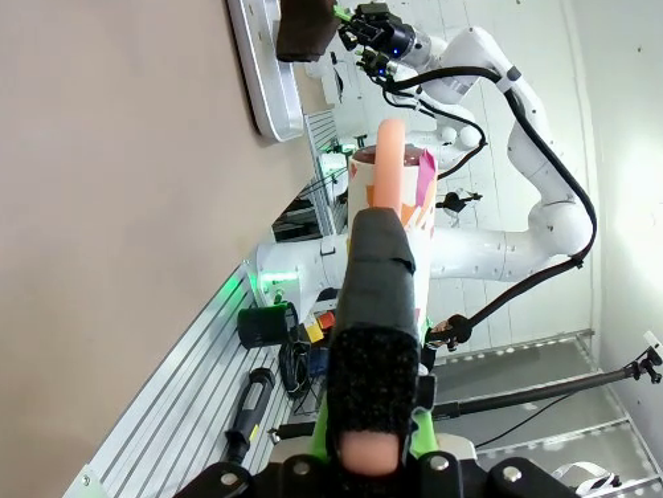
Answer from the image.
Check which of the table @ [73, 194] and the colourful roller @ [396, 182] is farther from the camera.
table
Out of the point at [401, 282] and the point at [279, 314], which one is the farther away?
point at [279, 314]
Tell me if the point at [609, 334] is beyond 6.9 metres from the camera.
No.
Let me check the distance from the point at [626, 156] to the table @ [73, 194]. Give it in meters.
3.438
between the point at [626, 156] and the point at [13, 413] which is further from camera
point at [626, 156]
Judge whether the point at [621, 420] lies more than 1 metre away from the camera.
Yes.
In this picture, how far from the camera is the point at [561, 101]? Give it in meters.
3.432
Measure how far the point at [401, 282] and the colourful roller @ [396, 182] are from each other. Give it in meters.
0.074
